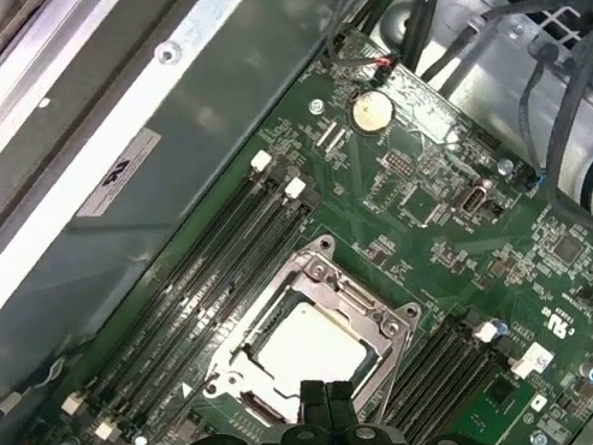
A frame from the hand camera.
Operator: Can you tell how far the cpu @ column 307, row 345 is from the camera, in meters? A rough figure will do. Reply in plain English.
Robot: The cpu @ column 307, row 345 is at a depth of 0.23 meters.
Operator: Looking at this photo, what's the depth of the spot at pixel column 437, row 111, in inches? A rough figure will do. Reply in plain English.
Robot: Along the camera's viewing axis, the spot at pixel column 437, row 111 is 10 inches out.
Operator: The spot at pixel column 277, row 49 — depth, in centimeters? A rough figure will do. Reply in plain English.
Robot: The estimated depth of the spot at pixel column 277, row 49 from the camera is 18 centimeters.
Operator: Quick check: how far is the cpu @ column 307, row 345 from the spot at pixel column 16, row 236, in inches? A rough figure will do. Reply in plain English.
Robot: Straight-line distance, the cpu @ column 307, row 345 to the spot at pixel column 16, row 236: 6 inches.
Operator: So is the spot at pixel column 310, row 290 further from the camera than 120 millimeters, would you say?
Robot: yes
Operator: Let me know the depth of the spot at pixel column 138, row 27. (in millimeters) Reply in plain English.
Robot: The z-distance from the camera to the spot at pixel column 138, row 27 is 92 millimeters.
